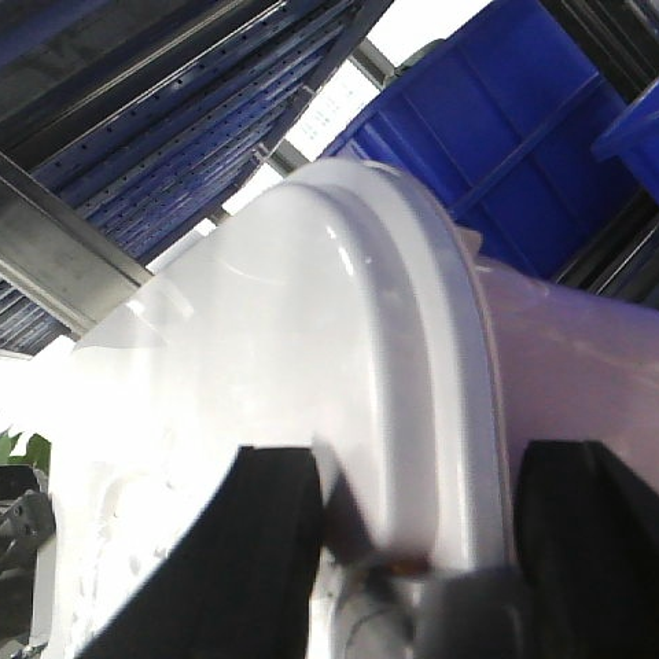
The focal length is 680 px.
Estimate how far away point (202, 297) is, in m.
0.171
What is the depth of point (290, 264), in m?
0.134
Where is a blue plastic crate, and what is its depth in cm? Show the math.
Location: (500, 113)
Opposite edges: (417, 64), (585, 239)
Size in pixels = sqrt((585 - 417)^2 + (239 - 64)^2) = 243 px
True size ≈ 29.9 cm
Depth = focal length * true size / size in pixels = 680 * 29.9 / 243 = 83.7 cm
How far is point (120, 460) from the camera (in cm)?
19.9
